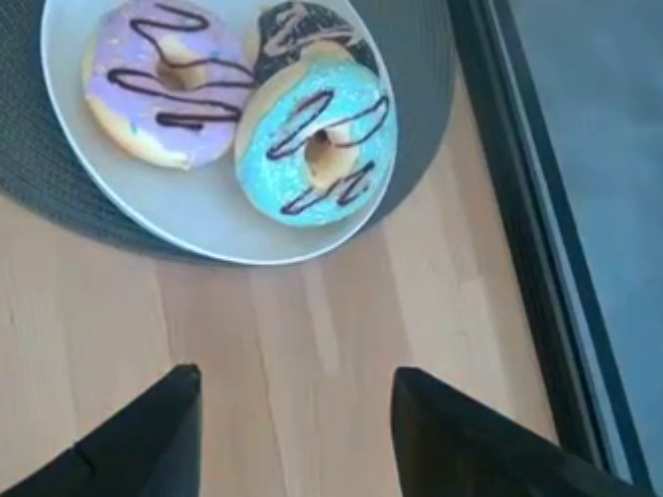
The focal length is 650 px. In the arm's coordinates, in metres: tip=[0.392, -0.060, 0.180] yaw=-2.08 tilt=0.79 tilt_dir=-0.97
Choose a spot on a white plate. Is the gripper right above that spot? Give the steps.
White plate: at (201, 221)
Spot straight below the gripper: (86, 477)
Gap right in the image ≈ 0.041 m
Gap up in the image ≈ 0.120 m
Image right, in the arm's axes = (cos(yaw), sin(yaw)) = (cos(-2.08), sin(-2.08)) = (-0.487, -0.873)
Image up, in the arm's axes = (-sin(yaw), cos(yaw)) = (0.873, -0.487)
Move = gap right * image right + gap up * image up = 0.041 * (-0.487, -0.873) + 0.120 * (0.873, -0.487) = (0.085, -0.094) m
Goal = tip + move = (0.392, -0.060) + (0.085, -0.094) = (0.477, -0.154) m
Distance to move = sqrt(0.085^2 + (-0.094)^2) = 0.127 m
Lined up (within 0.02 m)? 0.127 >= 0.02, so no
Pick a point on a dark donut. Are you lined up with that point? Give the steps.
Dark donut: at (299, 31)
Spot straight below the gripper: (86, 477)
Gap right in the image ≈ 0.083 m
Gap up in the image ≈ 0.229 m
Image right, in the arm's axes = (cos(yaw), sin(yaw)) = (cos(-2.08), sin(-2.08)) = (-0.487, -0.873)
Image up, in the arm's axes = (-sin(yaw), cos(yaw)) = (0.873, -0.487)
Move = gap right * image right + gap up * image up = 0.083 * (-0.487, -0.873) + 0.229 * (0.873, -0.487) = (0.159, -0.184) m
Goal = tip + move = (0.392, -0.060) + (0.159, -0.184) = (0.551, -0.244) m
Distance to move = sqrt(0.159^2 + (-0.184)^2) = 0.243 m
Lined up (within 0.02 m)? 0.243 >= 0.02, so no
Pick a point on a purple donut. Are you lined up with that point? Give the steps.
Purple donut: at (159, 77)
Spot straight below the gripper: (86, 477)
Gap right in the image ≈ 0.009 m
Gap up in the image ≈ 0.176 m
Image right, in the arm's axes = (cos(yaw), sin(yaw)) = (cos(-2.08), sin(-2.08)) = (-0.487, -0.873)
Image up, in the arm's axes = (-sin(yaw), cos(yaw)) = (0.873, -0.487)
Move = gap right * image right + gap up * image up = 0.009 * (-0.487, -0.873) + 0.176 * (0.873, -0.487) = (0.149, -0.094) m
Goal = tip + move = (0.392, -0.060) + (0.149, -0.094) = (0.541, -0.154) m
Distance to move = sqrt(0.149^2 + (-0.094)^2) = 0.176 m
Lined up (within 0.02 m)? 0.176 >= 0.02, so no
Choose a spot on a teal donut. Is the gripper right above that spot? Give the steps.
Teal donut: at (317, 135)
Spot straight below the gripper: (86, 477)
Gap right in the image ≈ 0.084 m
Gap up in the image ≈ 0.157 m
Image right, in the arm's axes = (cos(yaw), sin(yaw)) = (cos(-2.08), sin(-2.08)) = (-0.487, -0.873)
Image up, in the arm's axes = (-sin(yaw), cos(yaw)) = (0.873, -0.487)
Move = gap right * image right + gap up * image up = 0.084 * (-0.487, -0.873) + 0.157 * (0.873, -0.487) = (0.096, -0.150) m
Goal = tip + move = (0.392, -0.060) + (0.096, -0.150) = (0.488, -0.210) m
Distance to move = sqrt(0.096^2 + (-0.150)^2) = 0.178 m
Lined up (within 0.02 m)? 0.178 >= 0.02, so no
